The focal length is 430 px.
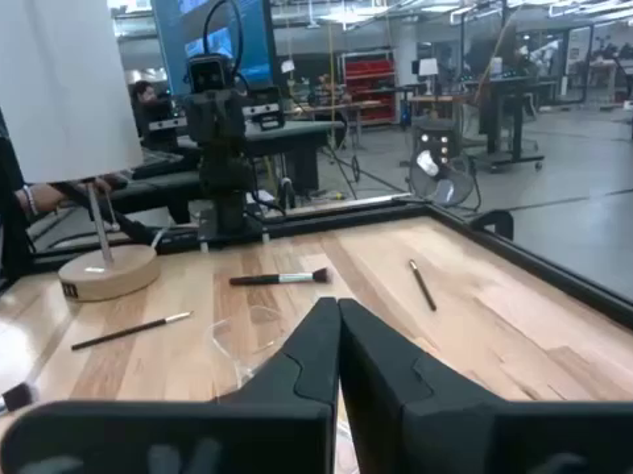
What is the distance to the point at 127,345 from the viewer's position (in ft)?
1.503

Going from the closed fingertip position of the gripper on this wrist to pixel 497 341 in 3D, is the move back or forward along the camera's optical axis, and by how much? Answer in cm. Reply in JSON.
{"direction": "forward", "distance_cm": 31.1}

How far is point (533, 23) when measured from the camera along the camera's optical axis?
466.9cm

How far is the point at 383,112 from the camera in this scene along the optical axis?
467.6 centimetres

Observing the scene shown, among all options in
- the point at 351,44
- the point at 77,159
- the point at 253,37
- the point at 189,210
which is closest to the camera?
the point at 77,159

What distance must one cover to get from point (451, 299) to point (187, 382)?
30.6cm

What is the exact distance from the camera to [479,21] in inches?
178.39

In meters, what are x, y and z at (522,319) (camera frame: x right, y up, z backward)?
(0.215, -0.086, -0.456)

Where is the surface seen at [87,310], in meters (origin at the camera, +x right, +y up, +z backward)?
(-0.303, -0.097, -0.549)

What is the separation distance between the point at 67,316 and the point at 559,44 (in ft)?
18.328

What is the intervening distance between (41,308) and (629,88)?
19.172 feet

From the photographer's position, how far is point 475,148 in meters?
4.705

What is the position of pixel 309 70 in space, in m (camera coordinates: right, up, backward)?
(-0.080, 1.692, -4.346)

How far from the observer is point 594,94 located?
15.958 ft

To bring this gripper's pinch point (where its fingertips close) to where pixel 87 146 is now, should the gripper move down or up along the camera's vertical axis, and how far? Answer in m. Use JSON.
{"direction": "up", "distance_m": 0.130}

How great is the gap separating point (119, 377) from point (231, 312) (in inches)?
5.79

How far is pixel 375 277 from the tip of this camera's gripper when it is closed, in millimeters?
478

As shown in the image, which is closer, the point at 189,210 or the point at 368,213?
the point at 368,213

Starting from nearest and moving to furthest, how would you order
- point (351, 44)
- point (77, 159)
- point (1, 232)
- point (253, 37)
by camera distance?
point (77, 159) → point (1, 232) → point (253, 37) → point (351, 44)

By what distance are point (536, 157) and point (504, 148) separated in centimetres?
33.9

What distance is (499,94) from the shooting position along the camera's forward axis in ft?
15.075

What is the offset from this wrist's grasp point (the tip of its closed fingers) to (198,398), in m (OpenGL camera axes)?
(-0.109, -0.123, -0.261)

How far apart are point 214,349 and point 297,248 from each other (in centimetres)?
29.5

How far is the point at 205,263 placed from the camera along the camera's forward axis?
0.670 m

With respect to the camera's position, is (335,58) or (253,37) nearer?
(253,37)

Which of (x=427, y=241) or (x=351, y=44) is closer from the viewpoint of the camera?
(x=427, y=241)

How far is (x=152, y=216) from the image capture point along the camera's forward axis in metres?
1.025
